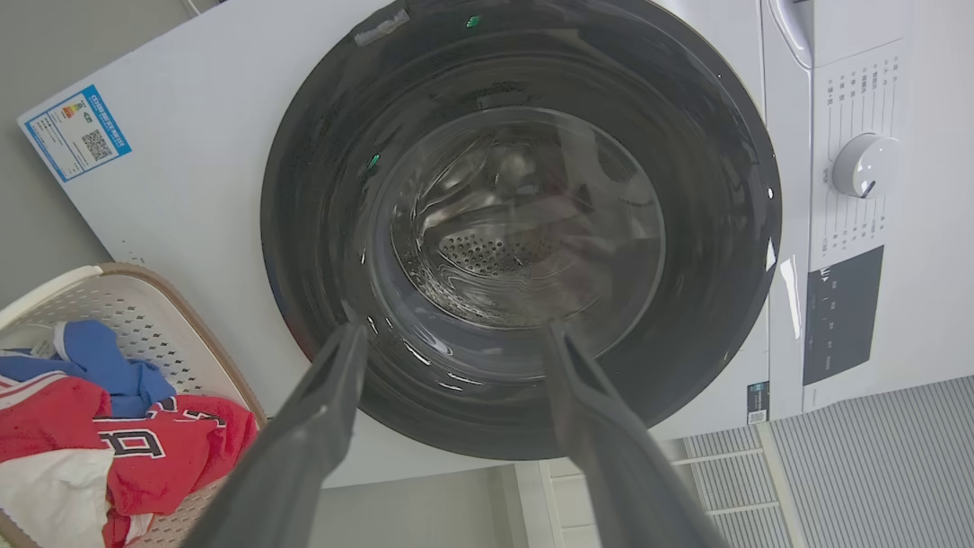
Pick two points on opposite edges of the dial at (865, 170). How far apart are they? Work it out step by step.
True size ≈ 5.7 cm
Opposite edges: (859, 197), (874, 133)
Size in pixels = √((874 - 859)² + (197 - 133)²) = 66 px
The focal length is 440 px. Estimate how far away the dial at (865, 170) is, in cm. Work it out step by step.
Distance = focal length · true size / size in pixels = 440 · 5.7 / 66 = 38.0 cm
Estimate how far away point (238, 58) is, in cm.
39.3
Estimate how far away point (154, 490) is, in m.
0.41
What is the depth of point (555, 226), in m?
0.48
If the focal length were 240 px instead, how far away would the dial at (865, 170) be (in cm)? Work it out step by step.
Distance = focal length · true size / size in pixels = 240 · 5.7 / 66 = 20.7 cm
